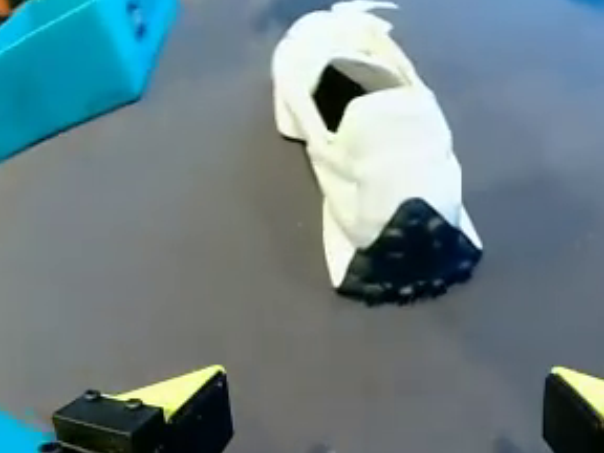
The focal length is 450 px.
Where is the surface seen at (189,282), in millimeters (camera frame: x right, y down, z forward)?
(-79, 38, 301)

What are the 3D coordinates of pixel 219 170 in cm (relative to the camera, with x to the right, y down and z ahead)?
(-7.2, -4.6, 37.4)

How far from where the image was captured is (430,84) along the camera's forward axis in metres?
0.38

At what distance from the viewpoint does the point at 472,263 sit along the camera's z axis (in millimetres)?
243

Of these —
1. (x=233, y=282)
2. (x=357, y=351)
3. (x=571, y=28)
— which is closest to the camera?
(x=357, y=351)

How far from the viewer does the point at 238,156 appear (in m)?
0.38

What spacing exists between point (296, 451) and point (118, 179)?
1.017 ft

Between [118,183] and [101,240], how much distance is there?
0.233 feet

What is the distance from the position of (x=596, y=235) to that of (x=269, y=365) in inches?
8.58

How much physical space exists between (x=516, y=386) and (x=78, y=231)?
36.7 centimetres

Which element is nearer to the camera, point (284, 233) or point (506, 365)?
point (506, 365)

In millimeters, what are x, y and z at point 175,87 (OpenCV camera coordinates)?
(-159, -165, 507)

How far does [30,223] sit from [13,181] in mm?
123

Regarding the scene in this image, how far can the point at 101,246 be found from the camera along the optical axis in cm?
34.9

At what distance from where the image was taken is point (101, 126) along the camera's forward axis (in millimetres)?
495

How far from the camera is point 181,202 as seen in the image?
36.0cm

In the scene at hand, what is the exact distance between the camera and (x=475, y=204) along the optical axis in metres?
0.28

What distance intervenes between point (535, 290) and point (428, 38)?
0.33 m

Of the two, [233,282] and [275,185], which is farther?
[275,185]

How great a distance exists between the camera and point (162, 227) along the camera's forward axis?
345 mm

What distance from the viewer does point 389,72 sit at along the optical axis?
0.792 feet

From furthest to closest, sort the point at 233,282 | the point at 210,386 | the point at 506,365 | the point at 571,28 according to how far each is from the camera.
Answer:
1. the point at 571,28
2. the point at 233,282
3. the point at 506,365
4. the point at 210,386

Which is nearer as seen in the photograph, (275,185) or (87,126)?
(275,185)
